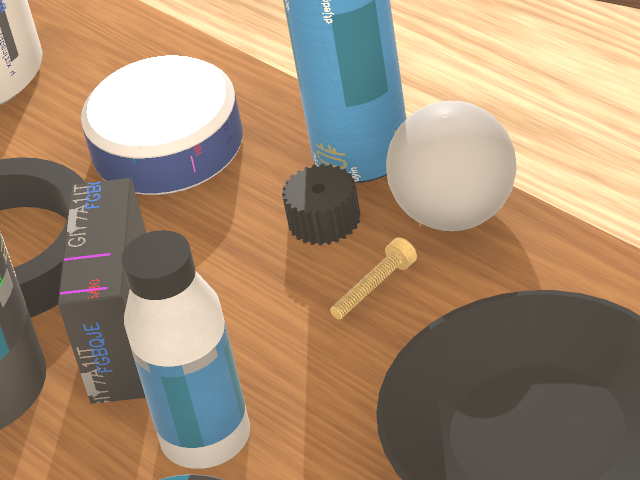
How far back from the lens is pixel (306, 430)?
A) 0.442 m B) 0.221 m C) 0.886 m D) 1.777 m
C)
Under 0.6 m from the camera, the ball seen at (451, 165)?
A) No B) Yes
A)
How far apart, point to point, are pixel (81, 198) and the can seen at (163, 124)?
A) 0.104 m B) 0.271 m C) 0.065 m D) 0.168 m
A)
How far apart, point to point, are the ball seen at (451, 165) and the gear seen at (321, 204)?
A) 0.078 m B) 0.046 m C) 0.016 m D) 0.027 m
A)
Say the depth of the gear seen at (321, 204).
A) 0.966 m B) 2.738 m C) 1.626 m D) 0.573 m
A)
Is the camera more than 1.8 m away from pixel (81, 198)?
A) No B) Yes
A)
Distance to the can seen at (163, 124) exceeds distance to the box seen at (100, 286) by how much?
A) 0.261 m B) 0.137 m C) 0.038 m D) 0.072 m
B)
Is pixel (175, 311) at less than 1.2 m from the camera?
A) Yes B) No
A)
